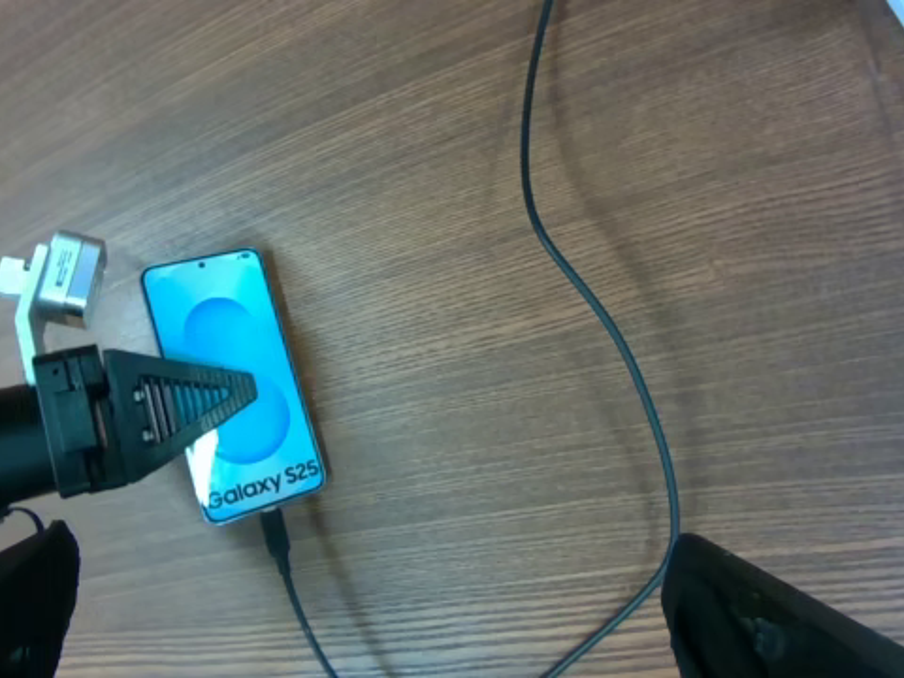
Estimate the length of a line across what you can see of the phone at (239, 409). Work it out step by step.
Actual size ≈ 14.6 cm
Edge pixels: (193, 260), (269, 507)
Size in the image = sqrt((269 - 193)^2 + (507 - 260)^2) = 258 px
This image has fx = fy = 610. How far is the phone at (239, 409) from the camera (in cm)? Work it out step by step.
Depth = focal length * actual size / size in the image = 610 * 14.6 / 258 = 34.5 cm
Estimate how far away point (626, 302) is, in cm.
29.4
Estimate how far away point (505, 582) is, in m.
0.313
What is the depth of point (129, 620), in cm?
40.5
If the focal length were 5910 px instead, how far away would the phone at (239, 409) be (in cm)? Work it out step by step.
Depth = focal length * actual size / size in the image = 5910 * 14.6 / 258 = 334.4 cm
